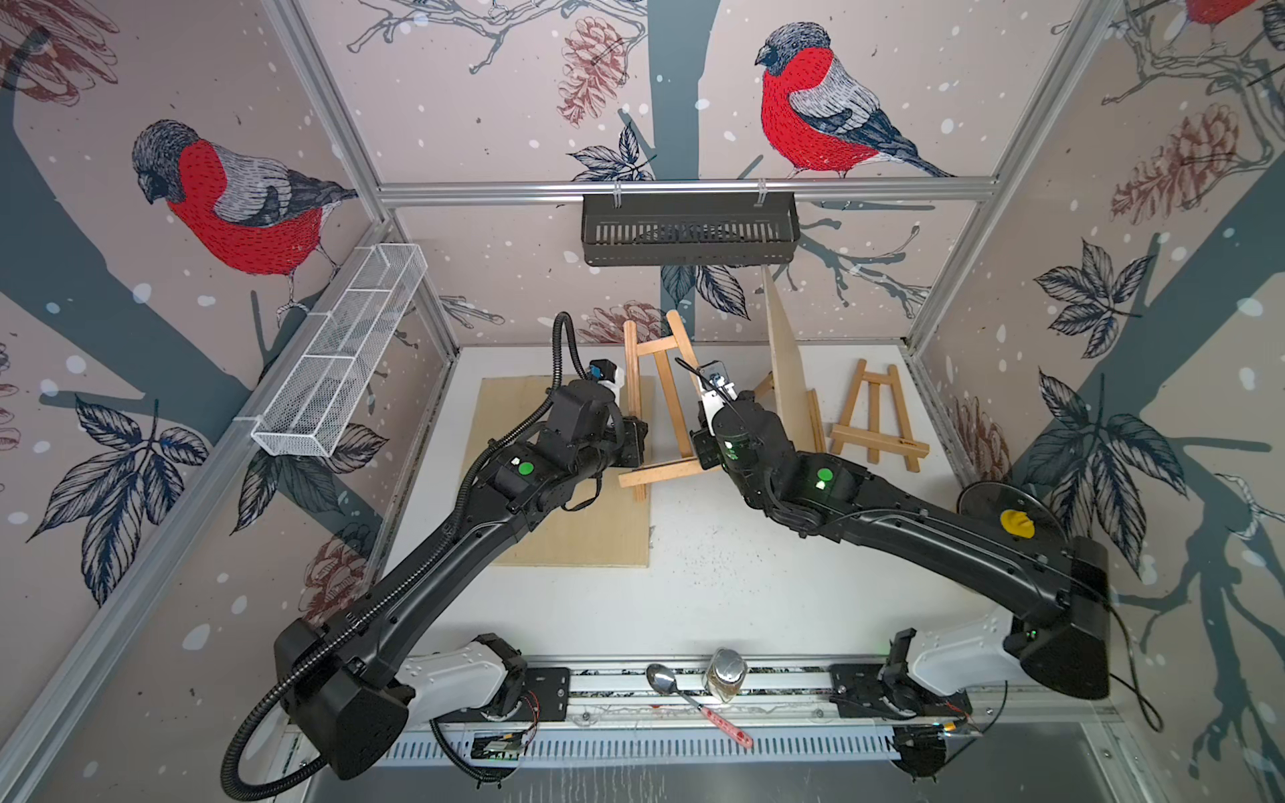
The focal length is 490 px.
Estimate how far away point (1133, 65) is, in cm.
66.6
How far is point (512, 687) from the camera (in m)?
0.652
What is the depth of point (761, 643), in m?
0.799
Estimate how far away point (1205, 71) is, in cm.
56.7
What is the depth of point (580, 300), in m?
1.174
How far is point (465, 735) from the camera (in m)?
0.722
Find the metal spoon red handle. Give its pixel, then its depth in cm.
(661, 680), 75.7 cm
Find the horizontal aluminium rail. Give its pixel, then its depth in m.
(761, 194), 0.917 m
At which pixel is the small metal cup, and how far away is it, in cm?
(726, 673), 67.0 cm
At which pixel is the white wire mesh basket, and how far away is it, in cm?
(304, 419), 70.6 cm
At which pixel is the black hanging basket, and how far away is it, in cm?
(626, 229), 107.8 cm
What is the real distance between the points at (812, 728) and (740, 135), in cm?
99.0
